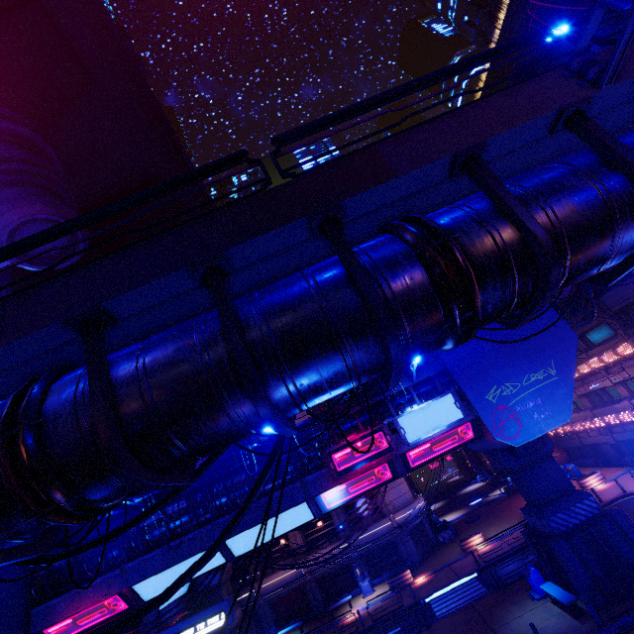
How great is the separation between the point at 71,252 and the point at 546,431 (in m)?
35.1

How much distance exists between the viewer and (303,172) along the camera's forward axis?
4.43m

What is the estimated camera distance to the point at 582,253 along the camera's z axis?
381 centimetres

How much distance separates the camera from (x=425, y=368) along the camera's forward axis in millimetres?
18281

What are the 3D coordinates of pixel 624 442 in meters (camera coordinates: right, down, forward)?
(28.55, 11.63, 29.42)

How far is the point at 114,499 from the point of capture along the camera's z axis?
3908 mm

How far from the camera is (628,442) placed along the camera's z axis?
28.8m

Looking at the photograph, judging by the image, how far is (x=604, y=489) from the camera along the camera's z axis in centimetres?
2720

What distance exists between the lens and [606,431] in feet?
99.4

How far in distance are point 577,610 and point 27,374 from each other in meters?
23.3

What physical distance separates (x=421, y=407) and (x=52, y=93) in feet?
182

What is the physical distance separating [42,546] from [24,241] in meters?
4.07

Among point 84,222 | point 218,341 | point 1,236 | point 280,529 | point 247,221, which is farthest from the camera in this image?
point 1,236

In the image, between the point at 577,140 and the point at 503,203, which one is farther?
the point at 577,140

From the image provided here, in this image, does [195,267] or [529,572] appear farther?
[529,572]

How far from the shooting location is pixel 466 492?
5169 centimetres

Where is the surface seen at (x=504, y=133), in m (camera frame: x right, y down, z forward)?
(2.33, -2.28, 3.93)

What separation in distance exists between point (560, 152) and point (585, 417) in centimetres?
3810

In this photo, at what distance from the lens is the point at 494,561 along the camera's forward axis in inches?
949

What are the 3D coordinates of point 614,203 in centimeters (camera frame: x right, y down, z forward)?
(350, -134, 373)

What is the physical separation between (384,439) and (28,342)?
632 inches

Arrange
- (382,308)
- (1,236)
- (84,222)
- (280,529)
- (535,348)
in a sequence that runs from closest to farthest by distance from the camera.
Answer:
(382,308), (84,222), (280,529), (535,348), (1,236)

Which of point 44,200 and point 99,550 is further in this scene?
point 44,200
